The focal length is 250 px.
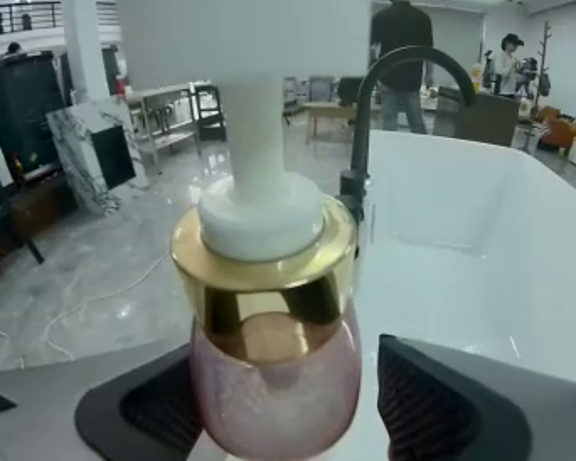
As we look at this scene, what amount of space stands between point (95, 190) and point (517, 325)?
7.800 feet

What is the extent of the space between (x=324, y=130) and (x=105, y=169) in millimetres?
2949

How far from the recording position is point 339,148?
2823mm

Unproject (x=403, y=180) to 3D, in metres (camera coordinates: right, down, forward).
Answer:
(0.499, -0.209, 1.022)

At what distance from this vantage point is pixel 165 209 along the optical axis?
1.747 metres

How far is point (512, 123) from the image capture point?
1.428 m

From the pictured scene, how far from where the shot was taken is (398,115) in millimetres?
2057

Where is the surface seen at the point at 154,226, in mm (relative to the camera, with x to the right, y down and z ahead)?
(-881, -17, 1570)

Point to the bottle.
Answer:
(272, 387)

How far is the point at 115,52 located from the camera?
1871 mm

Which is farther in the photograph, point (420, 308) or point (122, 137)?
point (122, 137)

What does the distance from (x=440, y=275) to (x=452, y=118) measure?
1.551 m

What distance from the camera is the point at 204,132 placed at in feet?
10.949

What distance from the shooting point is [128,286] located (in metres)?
1.149

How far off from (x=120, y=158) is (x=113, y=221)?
465mm

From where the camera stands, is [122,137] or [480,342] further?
[122,137]

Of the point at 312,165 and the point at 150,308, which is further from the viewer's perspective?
the point at 312,165

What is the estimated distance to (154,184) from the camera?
83.65 inches
